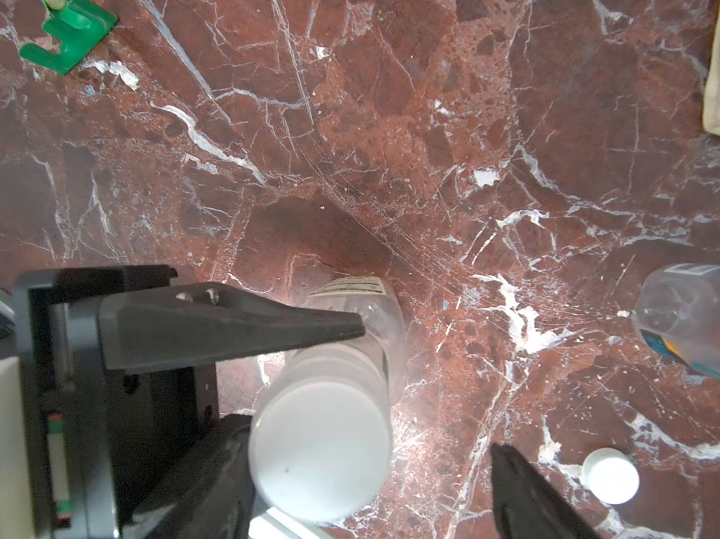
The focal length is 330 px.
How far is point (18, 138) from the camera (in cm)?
32.0
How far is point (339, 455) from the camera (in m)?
0.088
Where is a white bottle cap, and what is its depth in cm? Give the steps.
Position in the image: (608, 471)
Edges: (594, 494), (627, 457)
Apparent size = √((627 - 594)² + (494 - 457)²) = 50 px
Physical size ≈ 4.0 cm
Distance from the camera = focal length · physical size / apparent size = 330 · 4.0 / 50 = 26.4 cm
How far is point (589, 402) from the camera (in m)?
0.287
